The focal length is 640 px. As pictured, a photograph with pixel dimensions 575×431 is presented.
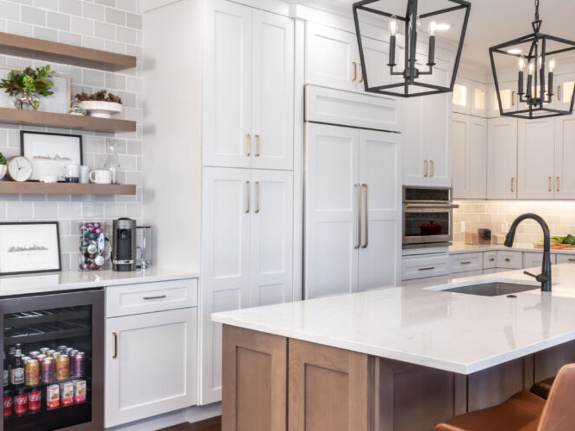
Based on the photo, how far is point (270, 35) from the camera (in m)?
4.17

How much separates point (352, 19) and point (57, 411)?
326cm

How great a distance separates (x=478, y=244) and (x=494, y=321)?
4.60 meters

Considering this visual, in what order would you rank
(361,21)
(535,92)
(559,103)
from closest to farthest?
(535,92), (361,21), (559,103)

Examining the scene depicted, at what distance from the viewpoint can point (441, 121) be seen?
18.3ft

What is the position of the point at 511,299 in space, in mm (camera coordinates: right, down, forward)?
(1029, 386, 2917)

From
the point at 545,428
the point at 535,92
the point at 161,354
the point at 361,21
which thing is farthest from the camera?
the point at 361,21

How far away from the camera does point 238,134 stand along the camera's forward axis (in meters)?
3.99

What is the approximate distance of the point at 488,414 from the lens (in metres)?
2.27

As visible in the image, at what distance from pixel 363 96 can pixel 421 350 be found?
3119mm

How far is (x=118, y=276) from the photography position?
11.9 feet

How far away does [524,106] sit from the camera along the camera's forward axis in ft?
21.3

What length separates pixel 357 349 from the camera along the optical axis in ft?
6.50

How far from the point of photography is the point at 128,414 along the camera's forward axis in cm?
356

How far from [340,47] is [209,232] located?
1.73m

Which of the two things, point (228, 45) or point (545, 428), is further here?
point (228, 45)

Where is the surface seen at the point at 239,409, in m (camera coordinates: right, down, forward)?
(-0.18, 0.74, 2.44)

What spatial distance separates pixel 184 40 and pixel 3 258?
1659 mm

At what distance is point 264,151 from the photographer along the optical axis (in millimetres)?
4135

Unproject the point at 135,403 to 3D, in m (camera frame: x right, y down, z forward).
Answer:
(-0.85, 1.06, 3.60)

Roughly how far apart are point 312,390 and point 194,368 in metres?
1.85

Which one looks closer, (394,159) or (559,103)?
(394,159)

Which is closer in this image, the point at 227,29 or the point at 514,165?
the point at 227,29
